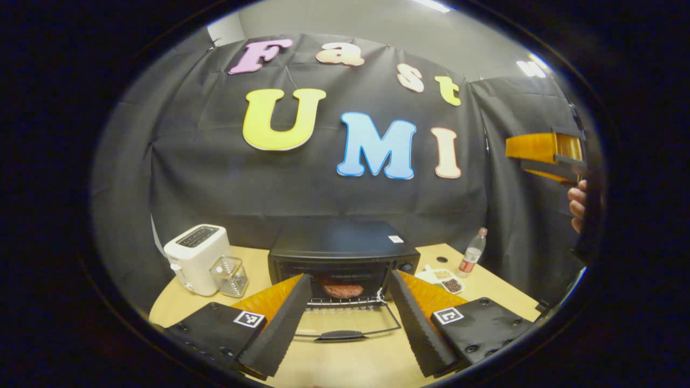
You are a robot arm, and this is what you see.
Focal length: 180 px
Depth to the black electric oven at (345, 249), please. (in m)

Approximately 0.379 meters

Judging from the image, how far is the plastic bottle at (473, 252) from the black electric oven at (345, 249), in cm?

Approximately 44.1 centimeters

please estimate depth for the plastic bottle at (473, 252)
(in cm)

Approximately 43.7 centimeters

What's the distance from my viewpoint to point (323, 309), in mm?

Approximately 354 millimeters

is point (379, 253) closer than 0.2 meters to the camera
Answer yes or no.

No

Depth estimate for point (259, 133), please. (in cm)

Approximately 57.4 centimeters

